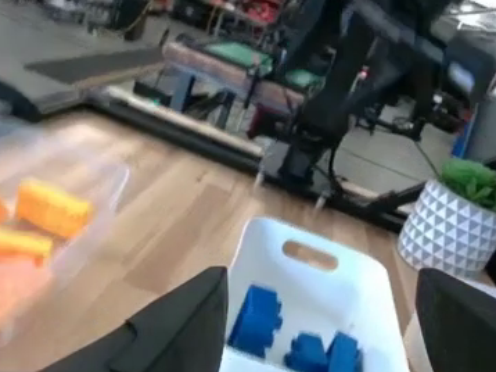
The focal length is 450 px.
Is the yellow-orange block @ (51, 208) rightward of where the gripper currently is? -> No.
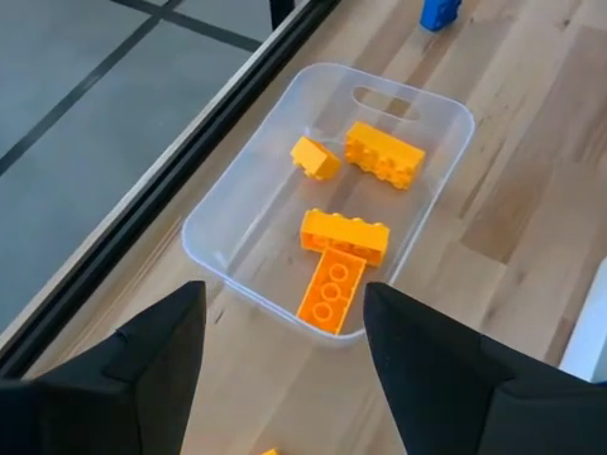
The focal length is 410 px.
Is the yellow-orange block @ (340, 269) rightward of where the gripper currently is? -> Yes.
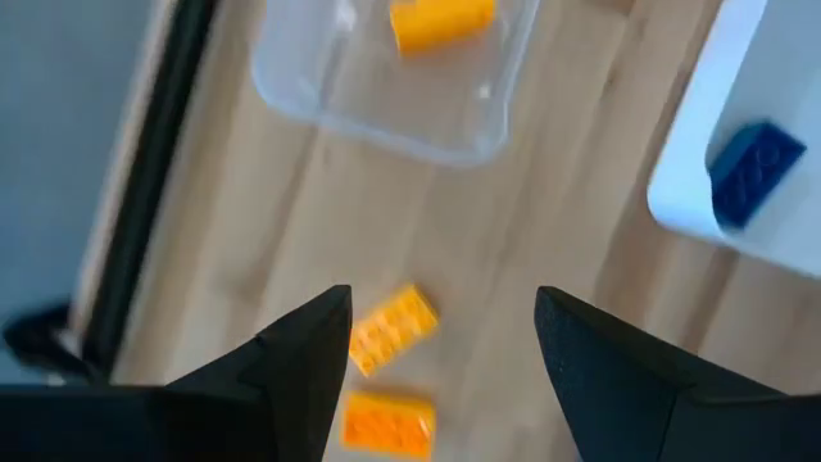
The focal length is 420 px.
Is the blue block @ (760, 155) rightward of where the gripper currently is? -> Yes.
